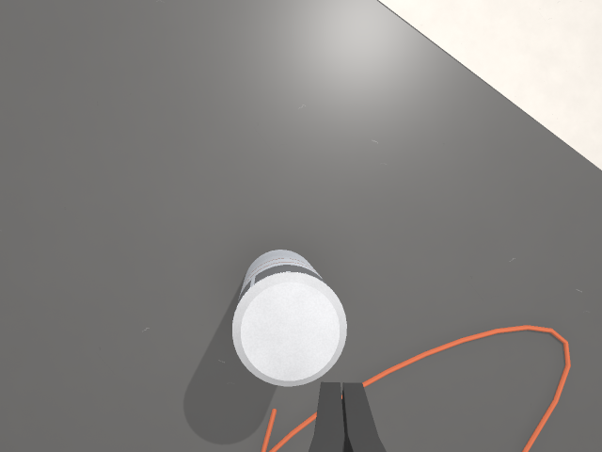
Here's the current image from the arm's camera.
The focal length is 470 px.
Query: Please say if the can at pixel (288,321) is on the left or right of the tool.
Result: Easy: left.
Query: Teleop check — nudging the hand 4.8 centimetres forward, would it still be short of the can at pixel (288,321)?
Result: yes
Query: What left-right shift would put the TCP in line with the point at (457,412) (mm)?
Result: Just about 105 millimetres to the right.
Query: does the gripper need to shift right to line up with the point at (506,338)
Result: yes
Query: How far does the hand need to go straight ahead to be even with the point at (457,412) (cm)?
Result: 17.7 centimetres forward.
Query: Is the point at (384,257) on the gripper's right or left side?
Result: Hmm, right.
